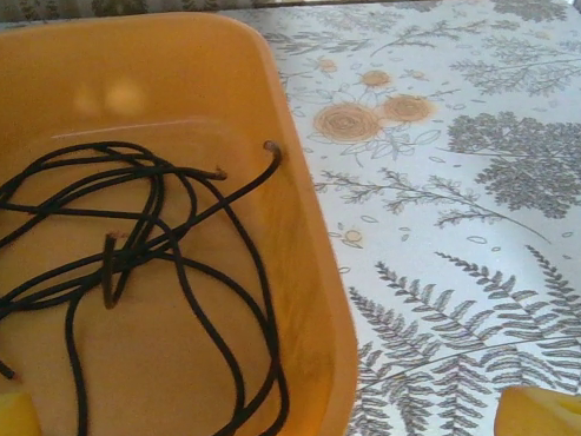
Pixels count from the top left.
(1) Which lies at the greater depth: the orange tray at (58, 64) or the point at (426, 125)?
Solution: The point at (426, 125)
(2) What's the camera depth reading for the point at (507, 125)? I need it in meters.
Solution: 0.288 m
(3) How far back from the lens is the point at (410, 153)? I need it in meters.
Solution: 0.269 m
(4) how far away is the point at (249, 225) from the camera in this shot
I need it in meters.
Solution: 0.222 m
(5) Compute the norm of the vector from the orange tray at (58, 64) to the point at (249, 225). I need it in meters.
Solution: 0.138 m
